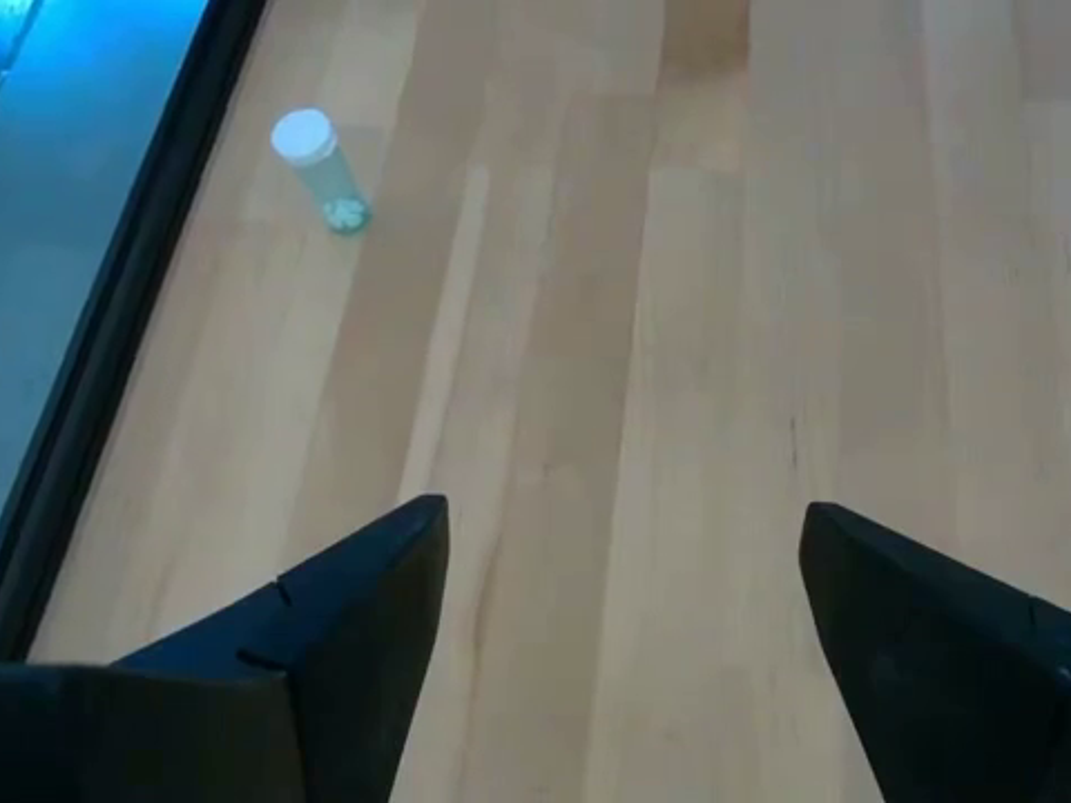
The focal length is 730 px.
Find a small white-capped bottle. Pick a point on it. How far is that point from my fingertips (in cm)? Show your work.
Where the fingertips would meet: pixel (628, 535), depth ≈ 11.0 cm
Small white-capped bottle: pixel (304, 134), depth ≈ 31.8 cm
Ahead = object depth − fingertip depth = 31.8 − 11.0 = 20.8 cm
Right of the fingertips ≈ -12.4 cm
Down from the fingertips ≈ -14.1 cm
Distance = √(ahead² + right² + down²) = √(20.8² + (-12.4)² + (-14.1)²) = 28.0 cm
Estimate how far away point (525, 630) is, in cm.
29.5
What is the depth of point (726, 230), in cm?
35.6
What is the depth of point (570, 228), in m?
0.363
